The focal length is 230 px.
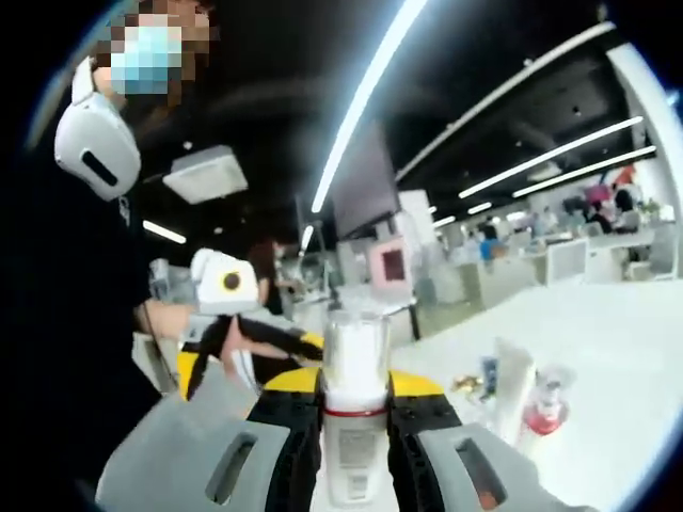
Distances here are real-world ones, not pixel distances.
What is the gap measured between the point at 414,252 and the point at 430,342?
12.590 ft

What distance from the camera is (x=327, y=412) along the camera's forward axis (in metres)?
0.086

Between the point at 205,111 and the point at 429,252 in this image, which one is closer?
the point at 205,111

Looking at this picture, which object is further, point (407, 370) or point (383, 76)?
point (383, 76)

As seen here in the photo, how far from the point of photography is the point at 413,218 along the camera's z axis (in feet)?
15.159

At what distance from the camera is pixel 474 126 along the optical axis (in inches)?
99.66

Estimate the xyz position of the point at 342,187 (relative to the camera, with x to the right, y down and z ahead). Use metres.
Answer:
(-0.067, -0.392, 1.056)

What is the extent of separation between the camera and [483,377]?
389 mm

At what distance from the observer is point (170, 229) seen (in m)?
3.664

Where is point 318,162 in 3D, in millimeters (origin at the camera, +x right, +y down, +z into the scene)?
(-578, -1628, 3220)

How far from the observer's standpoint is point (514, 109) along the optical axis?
1965mm

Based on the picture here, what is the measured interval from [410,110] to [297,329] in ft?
10.079

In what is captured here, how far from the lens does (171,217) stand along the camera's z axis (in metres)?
3.237

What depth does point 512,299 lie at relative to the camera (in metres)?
0.849

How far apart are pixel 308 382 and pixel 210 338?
0.180 m

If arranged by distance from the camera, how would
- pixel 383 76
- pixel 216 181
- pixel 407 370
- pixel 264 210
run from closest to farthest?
pixel 407 370
pixel 383 76
pixel 216 181
pixel 264 210

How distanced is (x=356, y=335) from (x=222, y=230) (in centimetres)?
568.1
